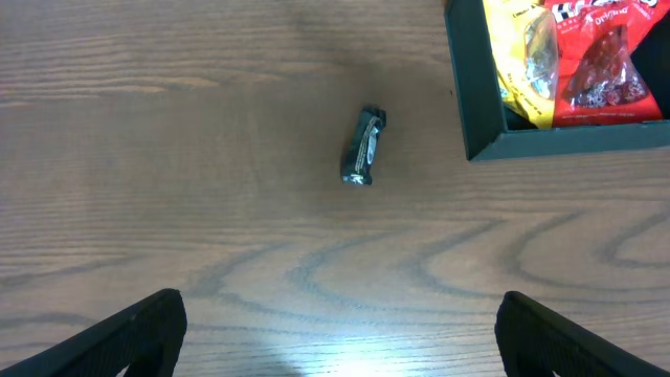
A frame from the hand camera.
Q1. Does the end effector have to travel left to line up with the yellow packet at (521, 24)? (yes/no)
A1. no

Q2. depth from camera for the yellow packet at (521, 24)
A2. Approximately 31.3 centimetres.

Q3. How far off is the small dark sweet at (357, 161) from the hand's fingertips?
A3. roughly 24.8 centimetres

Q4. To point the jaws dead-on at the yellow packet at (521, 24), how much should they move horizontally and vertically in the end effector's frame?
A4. Right by 17.1 centimetres / up by 7.2 centimetres.

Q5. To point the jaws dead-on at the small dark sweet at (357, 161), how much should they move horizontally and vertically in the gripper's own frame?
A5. Right by 1.9 centimetres / down by 5.1 centimetres.

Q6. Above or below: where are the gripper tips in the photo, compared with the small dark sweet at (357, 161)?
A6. Below.

